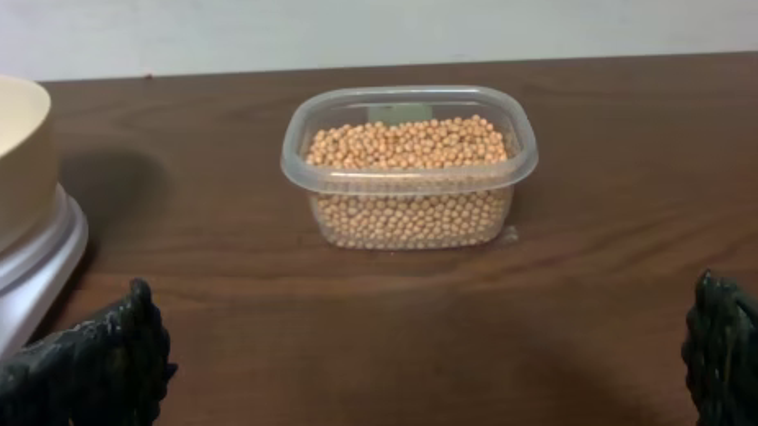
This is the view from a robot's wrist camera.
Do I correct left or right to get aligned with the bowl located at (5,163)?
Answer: left
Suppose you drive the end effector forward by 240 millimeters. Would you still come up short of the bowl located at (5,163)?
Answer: no
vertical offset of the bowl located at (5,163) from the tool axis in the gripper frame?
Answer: down 47 millimeters
